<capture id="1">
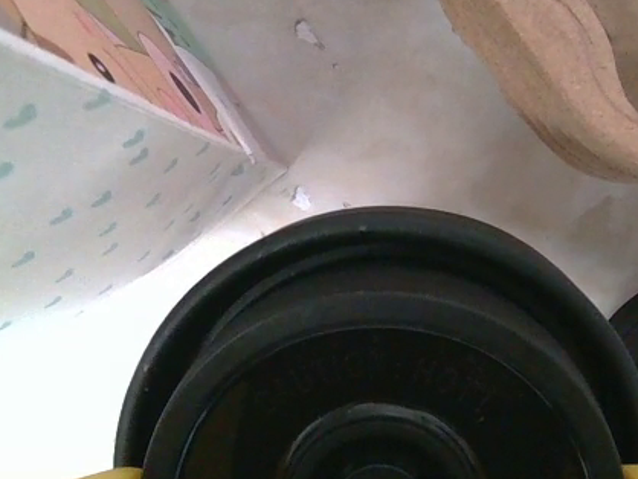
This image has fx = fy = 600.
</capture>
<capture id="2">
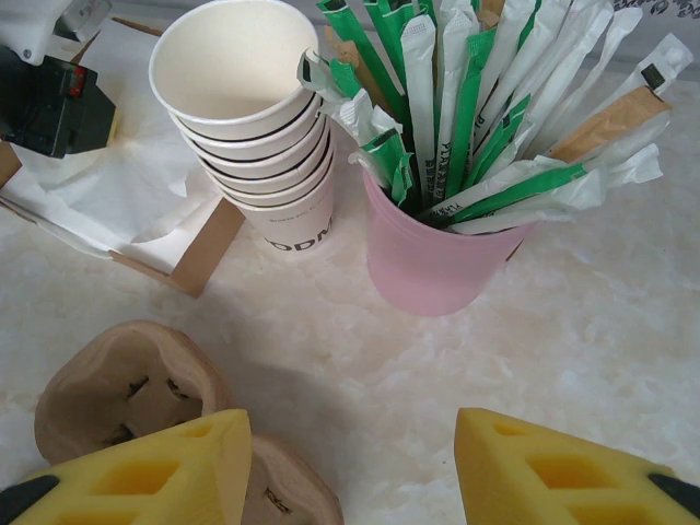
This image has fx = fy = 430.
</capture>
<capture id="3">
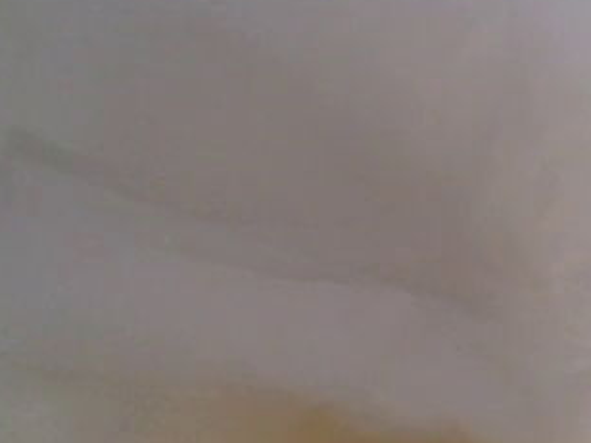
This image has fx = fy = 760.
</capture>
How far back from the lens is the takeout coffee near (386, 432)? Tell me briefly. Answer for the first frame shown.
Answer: Looks like 7.8cm.
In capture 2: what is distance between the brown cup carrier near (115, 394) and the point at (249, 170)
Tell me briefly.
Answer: Roughly 19.8cm in a straight line.
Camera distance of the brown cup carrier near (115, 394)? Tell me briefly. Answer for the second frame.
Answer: Roughly 30.8cm.
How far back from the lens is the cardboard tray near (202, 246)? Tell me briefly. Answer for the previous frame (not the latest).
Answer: About 34.8cm from the camera.
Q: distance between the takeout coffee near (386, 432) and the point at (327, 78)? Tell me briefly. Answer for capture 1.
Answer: Best guess: 14.6cm.
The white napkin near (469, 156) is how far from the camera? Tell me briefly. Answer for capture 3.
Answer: Close to 7.6cm.
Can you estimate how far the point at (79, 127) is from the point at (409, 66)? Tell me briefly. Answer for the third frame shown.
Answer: ~3.5cm
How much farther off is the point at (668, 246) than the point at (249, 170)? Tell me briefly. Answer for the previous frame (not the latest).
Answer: Roughly 13.4cm.
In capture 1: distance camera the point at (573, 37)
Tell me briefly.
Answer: The depth is 11.5cm.
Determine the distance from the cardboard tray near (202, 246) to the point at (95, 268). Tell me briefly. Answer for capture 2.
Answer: That's roughly 12.2cm.
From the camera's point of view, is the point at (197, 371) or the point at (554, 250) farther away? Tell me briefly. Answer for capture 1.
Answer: The point at (554, 250) is more distant.
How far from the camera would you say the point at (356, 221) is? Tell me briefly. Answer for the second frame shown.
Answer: It's 39.4cm away.
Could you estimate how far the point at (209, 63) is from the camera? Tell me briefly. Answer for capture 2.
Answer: 24.2cm, roughly.
